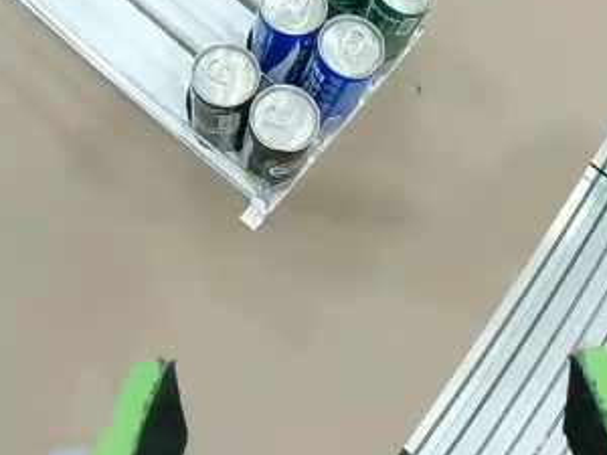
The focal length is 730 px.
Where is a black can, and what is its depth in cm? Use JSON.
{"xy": [284, 114], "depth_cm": 52.9}
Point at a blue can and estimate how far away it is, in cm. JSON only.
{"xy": [347, 59], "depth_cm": 53.7}
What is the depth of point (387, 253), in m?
0.65
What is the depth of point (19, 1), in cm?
62.7
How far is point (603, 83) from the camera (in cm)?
76.5
